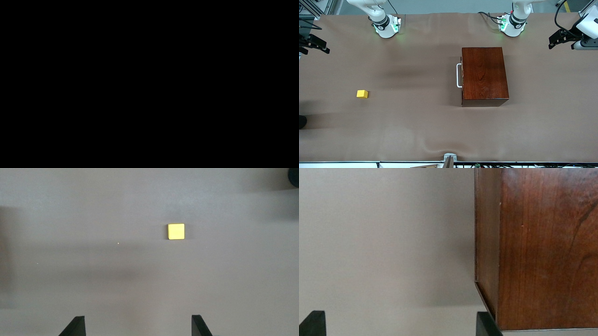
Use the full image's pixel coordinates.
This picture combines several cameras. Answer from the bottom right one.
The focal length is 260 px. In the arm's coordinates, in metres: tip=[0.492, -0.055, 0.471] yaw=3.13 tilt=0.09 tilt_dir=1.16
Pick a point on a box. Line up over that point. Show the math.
Box: at (559, 225)
Spot straight below the gripper: (419, 221)
Error right in the picture: about 0.235 m
Error up in the picture: about 0.019 m
Picture right, in the arm's axes = (cos(yaw), sin(yaw)) = (cos(3.13), sin(3.13)) = (-1.000, 0.012)
Picture up, in the arm's axes = (-sin(yaw), cos(yaw)) = (-0.012, -1.000)
Move = error right * picture right + error up * picture up = 0.235 * (-1.000, 0.012) + 0.019 * (-0.012, -1.000) = (-0.235, -0.016) m
New position = tip + move = (0.492, -0.055) + (-0.235, -0.016) = (0.257, -0.071) m
Distance to move = sqrt((-0.235)^2 + (-0.016)^2) = 0.236 m
Lined up already (within 0.02 m)? 0.236 >= 0.02, so no
